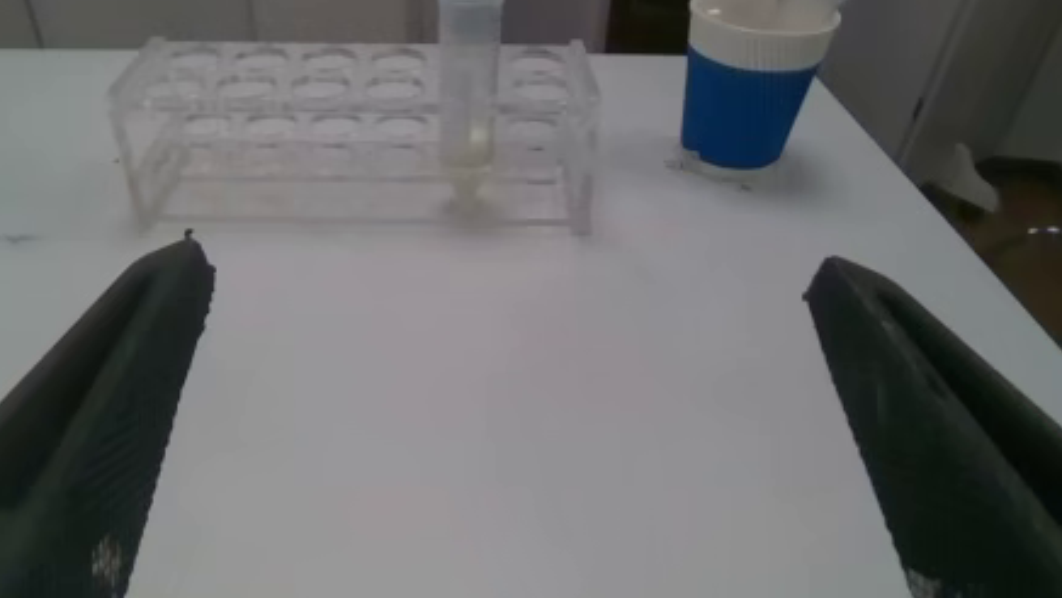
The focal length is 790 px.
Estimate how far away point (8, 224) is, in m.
0.421
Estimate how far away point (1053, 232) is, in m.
1.485
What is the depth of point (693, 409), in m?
0.318
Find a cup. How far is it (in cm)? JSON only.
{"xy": [759, 35], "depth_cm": 39.6}
